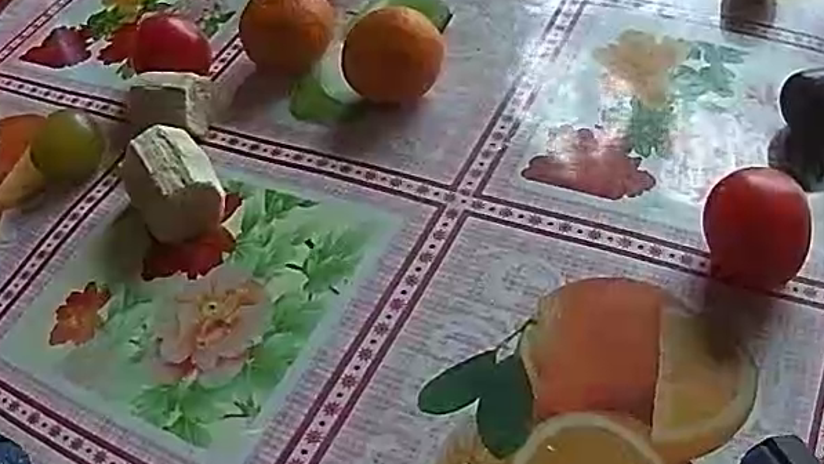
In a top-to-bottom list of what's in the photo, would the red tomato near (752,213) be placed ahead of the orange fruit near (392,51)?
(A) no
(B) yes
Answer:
A
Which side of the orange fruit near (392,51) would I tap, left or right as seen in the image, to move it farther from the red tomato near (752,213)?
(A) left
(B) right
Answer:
B
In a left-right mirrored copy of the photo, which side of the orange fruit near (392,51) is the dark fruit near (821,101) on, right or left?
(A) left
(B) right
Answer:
A
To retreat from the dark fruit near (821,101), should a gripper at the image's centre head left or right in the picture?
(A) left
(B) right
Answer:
A
